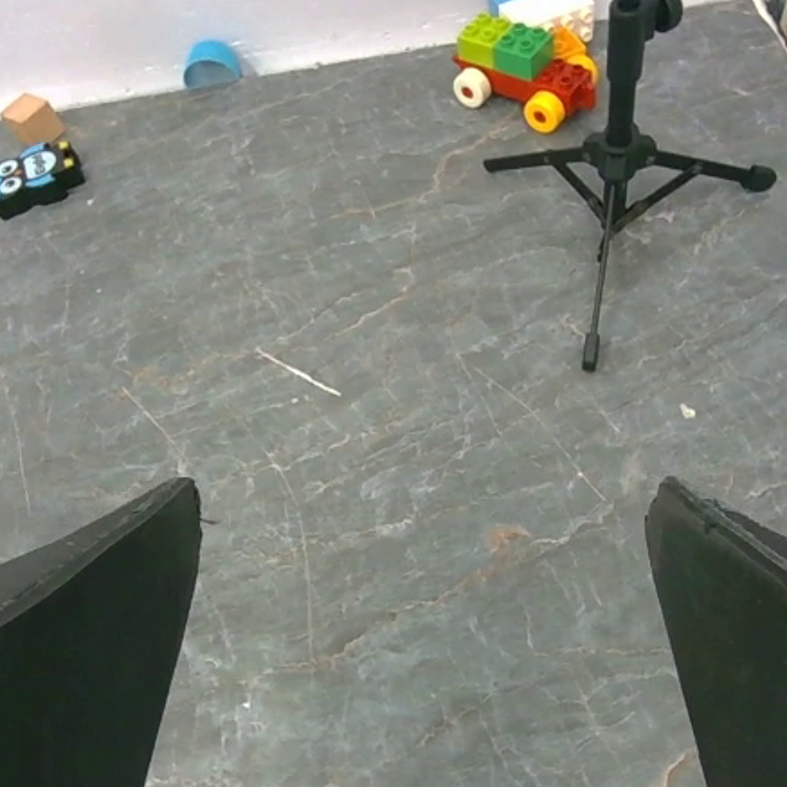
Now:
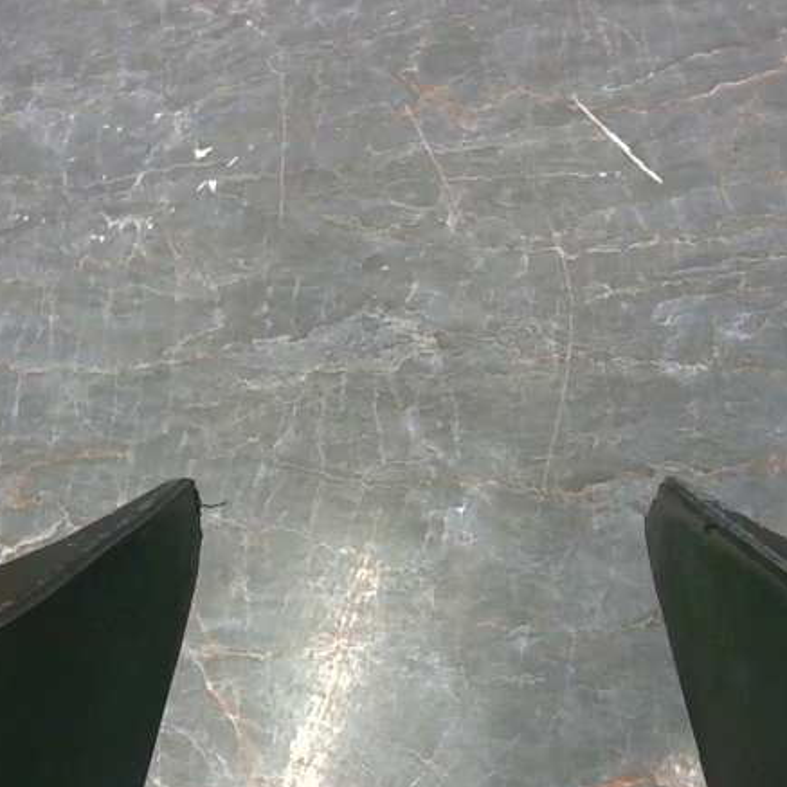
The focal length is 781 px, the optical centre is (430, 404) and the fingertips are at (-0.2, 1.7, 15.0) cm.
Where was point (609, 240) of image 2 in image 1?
[312, 447]
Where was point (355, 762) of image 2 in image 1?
out of view
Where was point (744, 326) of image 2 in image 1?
[430, 481]
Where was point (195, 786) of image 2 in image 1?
out of view
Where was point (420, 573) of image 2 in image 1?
[224, 776]
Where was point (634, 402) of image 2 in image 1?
[365, 565]
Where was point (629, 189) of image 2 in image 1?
[317, 406]
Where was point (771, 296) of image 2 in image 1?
[442, 453]
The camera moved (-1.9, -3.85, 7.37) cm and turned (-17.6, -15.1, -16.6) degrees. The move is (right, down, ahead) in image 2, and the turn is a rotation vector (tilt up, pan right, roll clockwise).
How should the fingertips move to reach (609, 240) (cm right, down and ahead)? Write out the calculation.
Same point in image 1: (312, 447)
Lens distortion: small
Corrected for the turn = (312, 447) rotated by (17.6, 15.1, 16.6) degrees = (546, 199)
Disparity in x = 546 - 609 = -63 px
Pixels from centre = 546 - 430 = 116 px
Depth = (focal length * move right - pixels from centre * move ahead) / disparity = (781 * (-1.9) - 116 * 7.37) / (-63) = (-1483.9 - 854.92) / (-63) = -2338.82 / (-63) = 37.1 cm
Right of the camera = (x - centre x) * depth / focal length = (609 - 430) * 37.1 / 781 = 8.5 cm
Down from the camera = (y - centre y) * depth / focal length = (240 - 404) * 37.1 / 781 = -7.8 cm
From the fingertips = (right, down, depth) - fingertips = (8.5, -7.8, 37.1) - (-0.2, 1.7, 15.0) = (8.7, -9.5, 22.1) cm
Would the fingertips close on that exact spot? no
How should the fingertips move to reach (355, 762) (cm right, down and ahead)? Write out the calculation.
Same point in image 1: out of view, so can't triangulate
Estimated depth ≈ 32.1 cm
Right of the camera = (x - centre x) * depth / focal length = (355 - 430) * 32.1 / 781 = -3.1 cm
Down from the camera = (y - centre y) * depth / focal length = (762 - 404) * 32.1 / 781 = 14.7 cm
From the fingertips = (right, down, depth) - fingertips = (-3.1, 14.7, 32.1) - (-0.2, 1.7, 15.0) = (-2.9, 13.0, 17.1) cm
Would the fingertips close on that exact spot? no
